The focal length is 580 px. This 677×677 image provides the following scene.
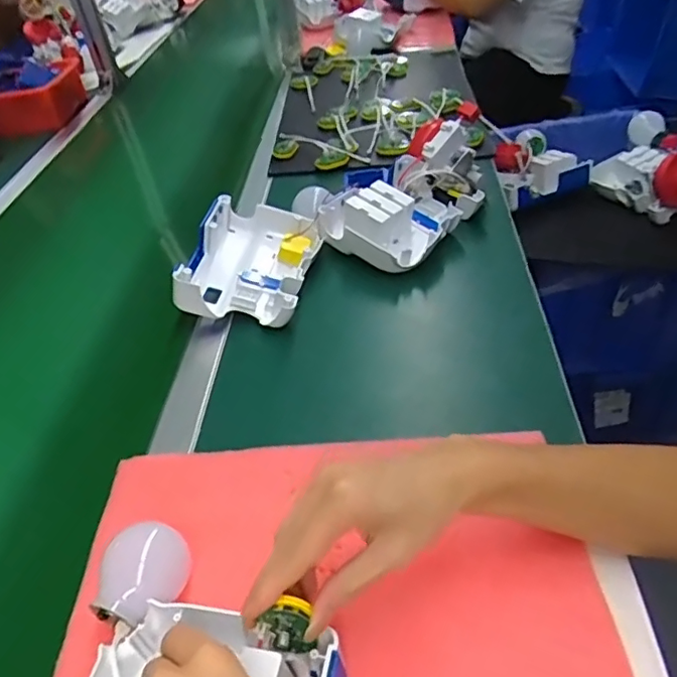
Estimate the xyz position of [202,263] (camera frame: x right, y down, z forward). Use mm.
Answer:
(-165, -92, 707)

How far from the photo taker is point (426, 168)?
765mm

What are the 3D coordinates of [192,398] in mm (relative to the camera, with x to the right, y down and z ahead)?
(-159, 66, 634)

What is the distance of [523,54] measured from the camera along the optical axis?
59.68 inches

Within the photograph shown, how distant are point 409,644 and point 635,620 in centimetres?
14.4

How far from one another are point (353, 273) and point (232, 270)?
0.154 meters

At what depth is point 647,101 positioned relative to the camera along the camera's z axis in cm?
222.6

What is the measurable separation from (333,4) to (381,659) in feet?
4.663

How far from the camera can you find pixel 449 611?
1.309ft

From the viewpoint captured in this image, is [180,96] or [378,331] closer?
[378,331]

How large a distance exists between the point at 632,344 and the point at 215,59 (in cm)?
106.1

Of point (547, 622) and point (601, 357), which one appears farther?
point (601, 357)

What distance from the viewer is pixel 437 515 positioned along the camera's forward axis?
34.1cm

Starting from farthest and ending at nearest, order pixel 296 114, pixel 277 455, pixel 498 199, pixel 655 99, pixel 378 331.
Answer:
pixel 655 99 > pixel 296 114 > pixel 498 199 > pixel 378 331 > pixel 277 455

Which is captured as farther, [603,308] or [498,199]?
[603,308]

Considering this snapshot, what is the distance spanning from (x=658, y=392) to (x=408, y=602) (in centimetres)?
118.3

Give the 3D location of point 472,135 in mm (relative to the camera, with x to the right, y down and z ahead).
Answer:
(208, -314, 896)

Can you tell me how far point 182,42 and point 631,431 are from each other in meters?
1.613

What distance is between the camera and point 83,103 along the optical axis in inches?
47.20

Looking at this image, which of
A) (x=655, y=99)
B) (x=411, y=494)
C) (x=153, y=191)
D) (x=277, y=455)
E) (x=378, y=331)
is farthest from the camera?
(x=655, y=99)

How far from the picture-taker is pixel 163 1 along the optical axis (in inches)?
63.55

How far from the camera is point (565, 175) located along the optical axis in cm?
108.0

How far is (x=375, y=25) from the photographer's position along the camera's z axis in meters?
1.239
